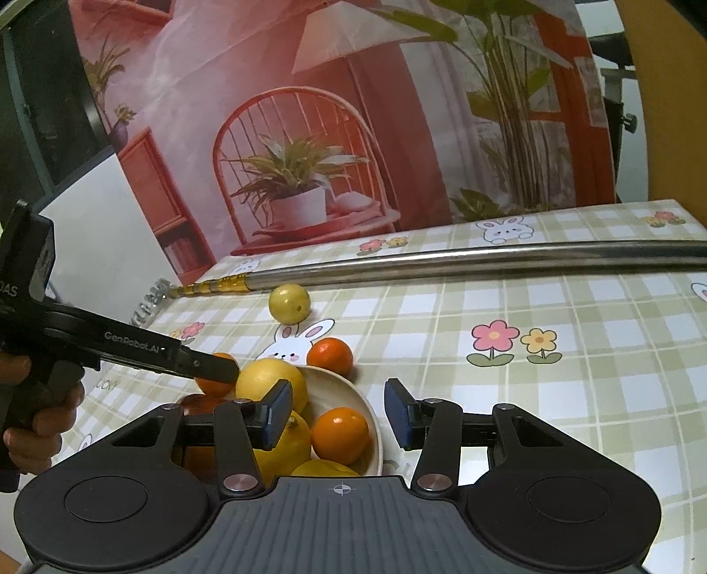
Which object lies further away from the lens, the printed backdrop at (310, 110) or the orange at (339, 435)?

the printed backdrop

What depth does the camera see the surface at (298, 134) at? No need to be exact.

~26 inches

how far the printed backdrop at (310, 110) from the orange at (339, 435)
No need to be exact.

~26 inches

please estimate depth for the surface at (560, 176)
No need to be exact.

~21 inches

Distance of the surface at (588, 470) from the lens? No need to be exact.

~2 inches

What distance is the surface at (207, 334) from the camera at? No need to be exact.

~18 inches

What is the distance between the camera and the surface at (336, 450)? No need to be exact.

~8 inches

